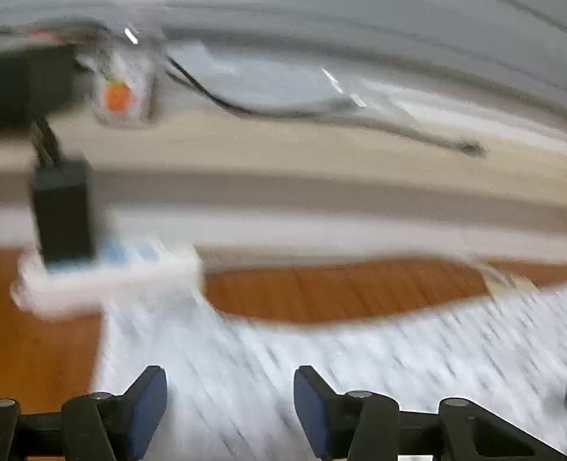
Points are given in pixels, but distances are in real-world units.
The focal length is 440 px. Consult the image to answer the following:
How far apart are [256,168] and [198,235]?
9.1cm

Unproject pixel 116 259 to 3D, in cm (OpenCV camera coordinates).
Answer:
(-11.4, 1.9, 28.7)

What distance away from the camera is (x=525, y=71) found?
1.425ft

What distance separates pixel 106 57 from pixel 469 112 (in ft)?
1.282

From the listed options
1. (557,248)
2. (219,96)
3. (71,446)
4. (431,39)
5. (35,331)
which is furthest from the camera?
(557,248)

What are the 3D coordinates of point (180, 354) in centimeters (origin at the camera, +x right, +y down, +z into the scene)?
(-6.0, 7.3, 24.9)

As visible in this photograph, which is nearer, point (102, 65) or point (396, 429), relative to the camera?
point (396, 429)

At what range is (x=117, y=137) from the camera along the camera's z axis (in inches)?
10.81

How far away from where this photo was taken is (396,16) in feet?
1.259

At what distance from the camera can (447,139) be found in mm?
386

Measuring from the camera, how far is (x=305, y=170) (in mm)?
317

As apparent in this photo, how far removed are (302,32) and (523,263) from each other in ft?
1.148

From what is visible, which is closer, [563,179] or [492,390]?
[492,390]

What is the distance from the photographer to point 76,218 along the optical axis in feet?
0.832

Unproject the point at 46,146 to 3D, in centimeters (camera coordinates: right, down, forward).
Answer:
(-14.6, -5.5, 24.3)

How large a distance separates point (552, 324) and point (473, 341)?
0.101 meters

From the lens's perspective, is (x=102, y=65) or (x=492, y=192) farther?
(x=492, y=192)

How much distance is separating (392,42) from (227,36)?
0.520 ft

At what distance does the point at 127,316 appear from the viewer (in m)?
0.268

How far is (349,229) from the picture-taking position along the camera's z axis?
15.69 inches

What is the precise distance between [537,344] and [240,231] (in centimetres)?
26.8

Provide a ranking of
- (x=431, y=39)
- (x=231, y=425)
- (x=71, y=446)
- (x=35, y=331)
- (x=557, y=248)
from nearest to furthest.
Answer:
1. (x=71, y=446)
2. (x=231, y=425)
3. (x=35, y=331)
4. (x=431, y=39)
5. (x=557, y=248)

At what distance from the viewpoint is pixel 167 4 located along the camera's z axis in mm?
341
